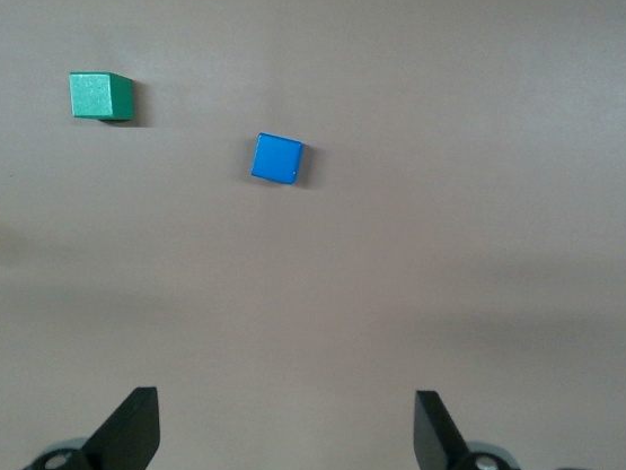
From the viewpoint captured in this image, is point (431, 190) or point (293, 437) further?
point (293, 437)

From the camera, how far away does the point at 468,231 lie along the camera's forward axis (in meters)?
0.552

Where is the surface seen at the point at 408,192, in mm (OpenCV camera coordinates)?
(120, -53, 548)

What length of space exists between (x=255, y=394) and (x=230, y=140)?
352 millimetres

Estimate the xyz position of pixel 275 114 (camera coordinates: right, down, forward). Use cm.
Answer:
(-4.6, -14.8, 54.2)

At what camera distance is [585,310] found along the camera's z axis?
55.9 cm

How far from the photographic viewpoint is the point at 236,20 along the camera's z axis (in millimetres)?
524

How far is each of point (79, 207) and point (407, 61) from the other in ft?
1.511

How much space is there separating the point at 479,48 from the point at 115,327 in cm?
59.7

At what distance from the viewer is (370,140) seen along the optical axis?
53.9 centimetres

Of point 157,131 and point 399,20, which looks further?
point 157,131

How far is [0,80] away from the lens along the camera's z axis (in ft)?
1.835

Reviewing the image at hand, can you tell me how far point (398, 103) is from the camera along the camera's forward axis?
52.9cm

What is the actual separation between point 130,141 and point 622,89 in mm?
603

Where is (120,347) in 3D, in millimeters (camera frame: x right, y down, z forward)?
(-274, 160, 619)

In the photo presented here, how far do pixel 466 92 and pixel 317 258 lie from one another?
0.273m

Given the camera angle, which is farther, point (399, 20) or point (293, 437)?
point (293, 437)

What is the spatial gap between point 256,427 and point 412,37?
0.559 m

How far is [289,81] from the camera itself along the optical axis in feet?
1.750

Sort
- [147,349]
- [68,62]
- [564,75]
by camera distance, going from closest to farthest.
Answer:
[564,75] < [68,62] < [147,349]

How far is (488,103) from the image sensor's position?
1.709 feet

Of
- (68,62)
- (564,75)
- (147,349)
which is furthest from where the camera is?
(147,349)

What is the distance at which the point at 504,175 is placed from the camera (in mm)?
535
